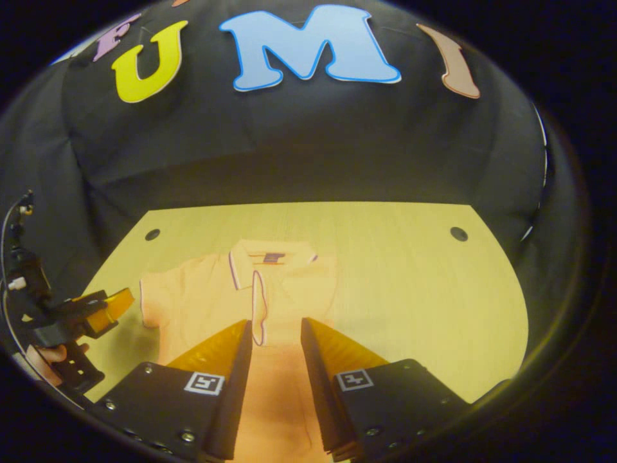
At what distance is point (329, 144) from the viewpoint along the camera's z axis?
1.403ft

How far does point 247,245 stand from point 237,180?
8.18 inches

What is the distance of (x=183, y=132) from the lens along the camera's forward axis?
39.4 cm

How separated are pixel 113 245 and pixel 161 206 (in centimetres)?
40.3

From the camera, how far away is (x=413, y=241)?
1.409 feet

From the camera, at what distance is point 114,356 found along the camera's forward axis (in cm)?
18.4

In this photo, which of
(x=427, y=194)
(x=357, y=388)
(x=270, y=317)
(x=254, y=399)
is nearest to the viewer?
(x=357, y=388)

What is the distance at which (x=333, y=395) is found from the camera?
0.194ft

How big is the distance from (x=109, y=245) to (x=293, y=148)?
90.7 cm

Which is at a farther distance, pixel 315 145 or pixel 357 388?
pixel 315 145

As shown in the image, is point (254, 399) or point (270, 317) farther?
point (270, 317)

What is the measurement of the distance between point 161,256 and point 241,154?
0.334m

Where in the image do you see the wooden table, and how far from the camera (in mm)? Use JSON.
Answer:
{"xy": [407, 290], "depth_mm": 328}

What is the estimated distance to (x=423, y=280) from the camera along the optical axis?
344 mm

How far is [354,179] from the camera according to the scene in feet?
1.644

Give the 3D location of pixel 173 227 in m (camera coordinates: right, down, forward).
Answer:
(-0.371, -0.020, 0.503)

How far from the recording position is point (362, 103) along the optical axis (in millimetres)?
344

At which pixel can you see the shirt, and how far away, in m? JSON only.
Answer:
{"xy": [247, 301], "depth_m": 0.320}

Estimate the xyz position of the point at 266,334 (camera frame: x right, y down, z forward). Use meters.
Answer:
(-0.054, 0.163, 0.260)
